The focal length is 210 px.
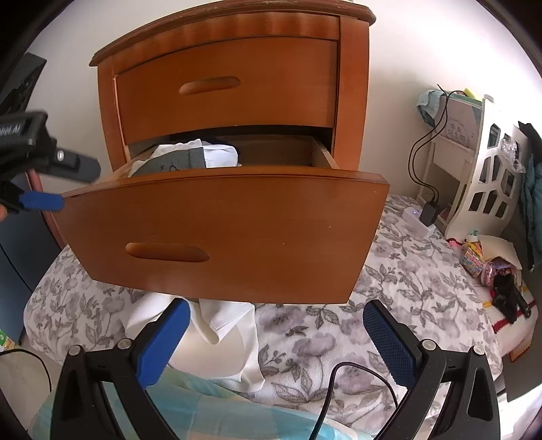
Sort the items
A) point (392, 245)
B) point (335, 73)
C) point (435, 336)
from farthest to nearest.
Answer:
point (392, 245)
point (435, 336)
point (335, 73)

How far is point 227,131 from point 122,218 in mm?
329

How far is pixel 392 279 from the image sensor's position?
1.317 ft

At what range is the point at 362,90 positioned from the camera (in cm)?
23.9

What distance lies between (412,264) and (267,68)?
0.513 metres

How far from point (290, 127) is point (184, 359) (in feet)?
1.583

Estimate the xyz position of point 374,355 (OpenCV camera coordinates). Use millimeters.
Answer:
(165, 195, 277)

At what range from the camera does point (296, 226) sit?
16.4 centimetres

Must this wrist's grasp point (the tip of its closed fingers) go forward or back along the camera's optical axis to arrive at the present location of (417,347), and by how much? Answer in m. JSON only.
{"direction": "back", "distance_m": 0.067}

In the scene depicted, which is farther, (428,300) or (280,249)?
(428,300)

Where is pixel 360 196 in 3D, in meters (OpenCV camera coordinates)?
(0.064, -0.031, 0.143)

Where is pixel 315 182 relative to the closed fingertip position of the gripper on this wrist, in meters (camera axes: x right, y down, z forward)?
(0.027, -0.075, 0.011)

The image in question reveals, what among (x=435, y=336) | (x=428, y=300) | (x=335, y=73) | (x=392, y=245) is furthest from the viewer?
(x=392, y=245)

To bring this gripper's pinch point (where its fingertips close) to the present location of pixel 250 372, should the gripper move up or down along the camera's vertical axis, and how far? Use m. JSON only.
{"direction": "down", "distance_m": 0.148}

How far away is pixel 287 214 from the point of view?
0.517 feet

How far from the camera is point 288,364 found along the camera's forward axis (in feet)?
0.913

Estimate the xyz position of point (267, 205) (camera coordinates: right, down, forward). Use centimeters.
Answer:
(-0.6, -2.4, 15.4)

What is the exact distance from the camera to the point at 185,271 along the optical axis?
20.7cm

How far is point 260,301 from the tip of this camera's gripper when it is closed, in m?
0.111

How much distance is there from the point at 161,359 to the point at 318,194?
0.140 metres

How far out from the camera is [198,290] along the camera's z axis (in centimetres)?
22.8

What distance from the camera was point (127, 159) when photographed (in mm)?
325

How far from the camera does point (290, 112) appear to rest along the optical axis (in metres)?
0.281

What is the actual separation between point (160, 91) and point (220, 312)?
0.374 m

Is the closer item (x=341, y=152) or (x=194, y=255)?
(x=194, y=255)

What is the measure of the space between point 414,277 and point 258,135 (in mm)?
477

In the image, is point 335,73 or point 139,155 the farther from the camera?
point 139,155
